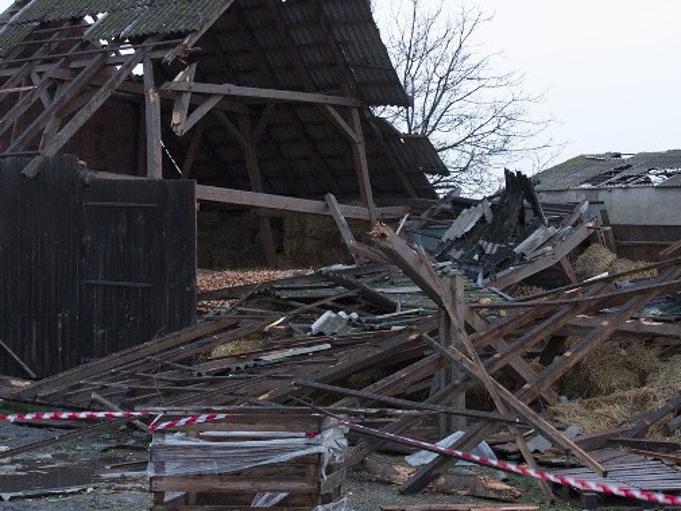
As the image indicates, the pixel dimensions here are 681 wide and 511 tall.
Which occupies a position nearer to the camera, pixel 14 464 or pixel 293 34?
pixel 14 464

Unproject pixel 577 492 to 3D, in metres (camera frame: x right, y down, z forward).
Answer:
(1.99, 1.99, 10.91)

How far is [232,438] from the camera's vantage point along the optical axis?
940 cm

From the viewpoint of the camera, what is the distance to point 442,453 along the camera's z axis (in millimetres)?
11395

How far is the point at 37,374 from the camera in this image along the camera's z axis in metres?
19.9

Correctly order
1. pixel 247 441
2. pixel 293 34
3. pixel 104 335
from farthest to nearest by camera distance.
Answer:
pixel 293 34
pixel 104 335
pixel 247 441

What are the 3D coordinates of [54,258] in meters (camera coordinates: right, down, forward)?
(-4.29, 0.04, 19.80)

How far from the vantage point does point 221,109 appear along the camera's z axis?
26323mm

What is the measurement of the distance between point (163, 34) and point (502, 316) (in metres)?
8.94

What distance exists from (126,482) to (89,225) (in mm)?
7940

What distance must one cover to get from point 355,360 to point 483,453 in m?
2.31

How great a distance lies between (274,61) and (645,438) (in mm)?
13634

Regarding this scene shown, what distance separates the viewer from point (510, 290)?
19265 mm

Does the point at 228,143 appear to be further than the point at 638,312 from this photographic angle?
Yes

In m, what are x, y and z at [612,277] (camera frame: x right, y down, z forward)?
(2.82, 0.22, 13.45)

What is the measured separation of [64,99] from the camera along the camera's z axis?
20.5 metres

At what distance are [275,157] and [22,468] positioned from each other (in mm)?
14850

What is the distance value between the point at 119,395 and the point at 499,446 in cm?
520

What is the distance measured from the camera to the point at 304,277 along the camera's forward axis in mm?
19625

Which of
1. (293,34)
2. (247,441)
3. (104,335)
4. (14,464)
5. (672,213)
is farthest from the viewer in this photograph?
(672,213)

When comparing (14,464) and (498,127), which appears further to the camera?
(498,127)

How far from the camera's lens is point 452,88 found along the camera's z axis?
4593 cm

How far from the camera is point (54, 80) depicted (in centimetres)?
2146
